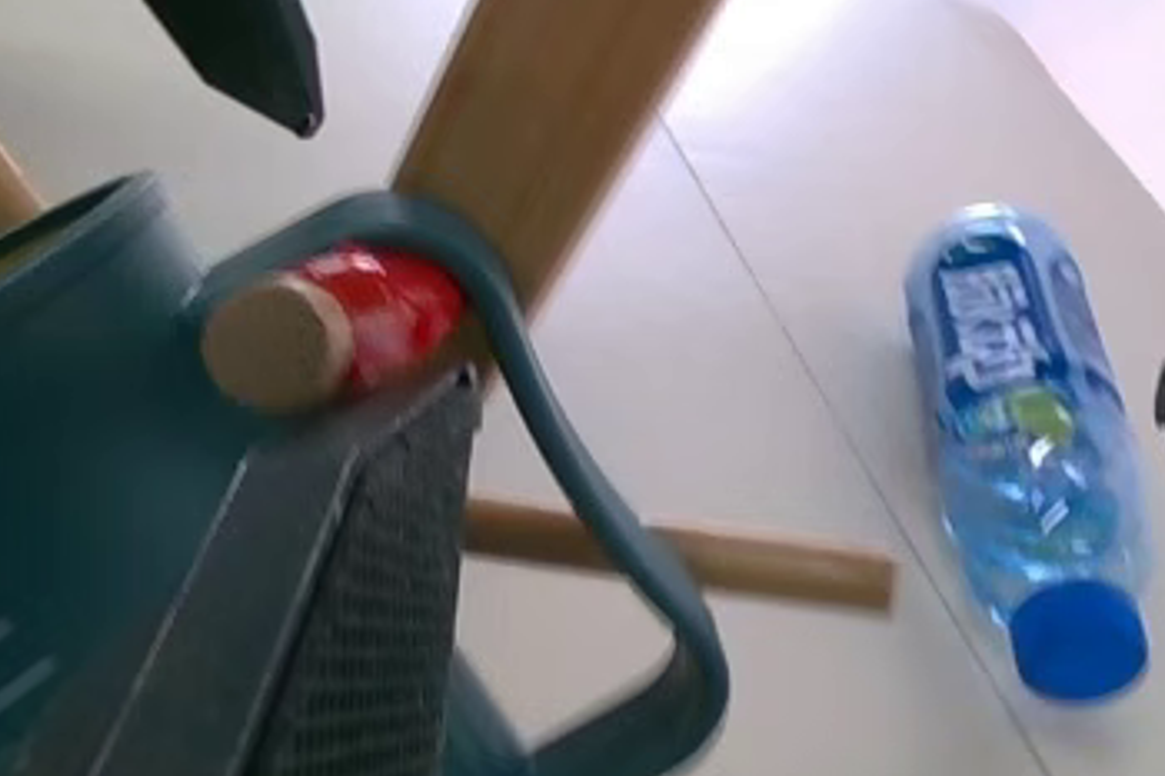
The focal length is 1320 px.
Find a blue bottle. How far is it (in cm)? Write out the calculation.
Position in the image: (1030, 434)
Edge pixels: (935, 473), (1132, 438)
Apparent size = √((1132 − 935)² + (473 − 438)²) = 200 px
True size ≈ 6.4 cm
Distance from the camera = focal length × true size / apparent size = 1320 × 6.4 / 200 = 42.2 cm
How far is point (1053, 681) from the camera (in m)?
0.385
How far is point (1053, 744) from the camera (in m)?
0.395
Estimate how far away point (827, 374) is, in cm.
49.3
